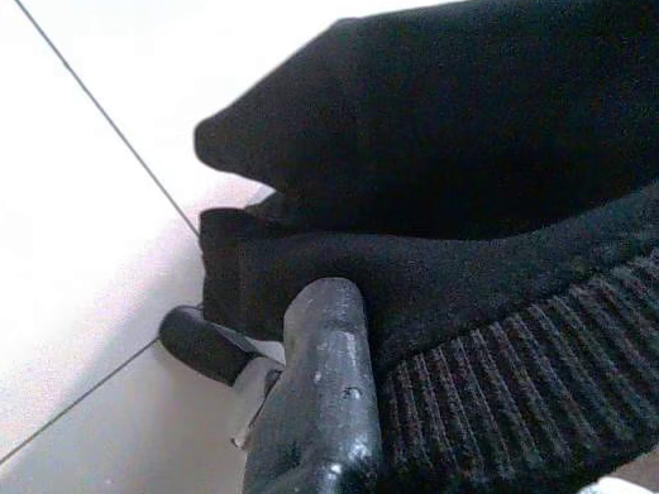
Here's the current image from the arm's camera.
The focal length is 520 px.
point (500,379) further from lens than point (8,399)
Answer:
No.
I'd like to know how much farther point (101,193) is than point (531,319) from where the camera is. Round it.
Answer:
About 53 cm.
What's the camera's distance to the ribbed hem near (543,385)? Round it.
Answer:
About 6 cm.
